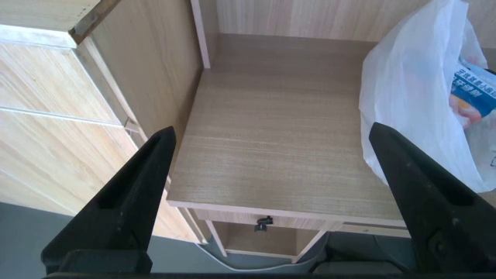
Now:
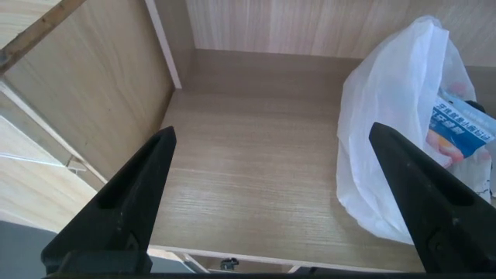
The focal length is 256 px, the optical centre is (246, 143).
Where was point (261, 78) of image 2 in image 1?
[284, 59]
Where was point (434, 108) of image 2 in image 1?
[454, 74]
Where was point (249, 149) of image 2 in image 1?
[278, 120]
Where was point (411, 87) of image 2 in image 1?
[436, 52]
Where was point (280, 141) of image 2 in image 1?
[307, 114]
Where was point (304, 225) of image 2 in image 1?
[334, 185]
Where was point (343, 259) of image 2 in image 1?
[372, 213]
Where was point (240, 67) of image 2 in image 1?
[263, 49]
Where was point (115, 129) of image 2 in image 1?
[159, 99]
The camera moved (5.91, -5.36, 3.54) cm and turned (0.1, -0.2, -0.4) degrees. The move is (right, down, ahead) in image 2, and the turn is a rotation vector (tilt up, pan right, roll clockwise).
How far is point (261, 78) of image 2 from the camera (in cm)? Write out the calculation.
In image 1: (284, 59)
Lens distortion: small
Corrected for the turn = (284, 59) rotated by (-0.1, 0.2, 0.4) degrees = (285, 60)
Parallax in x = 285 - 261 = 24 px
Pixels from centre = 285 - 246 = 39 px
Depth = (focal length * move right - pixels from centre * move ahead) / parallax = (256 * 5.91 - 39 * 3.54) / 24 = (1512.96 - 138.06) / 24 = 1374.9 / 24 = 57.3 cm
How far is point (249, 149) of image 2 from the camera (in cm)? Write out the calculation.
In image 1: (278, 120)
Lens distortion: small
Corrected for the turn = (278, 120) rotated by (-0.1, 0.2, 0.4) degrees = (279, 121)
Parallax in x = 279 - 249 = 30 px
Pixels from centre = 279 - 246 = 33 px
Depth = (focal length * move right - pixels from centre * move ahead) / parallax = (256 * 5.91 - 33 * 3.54) / 30 = (1512.96 - 116.82) / 30 = 1396.14 / 30 = 46.5 cm
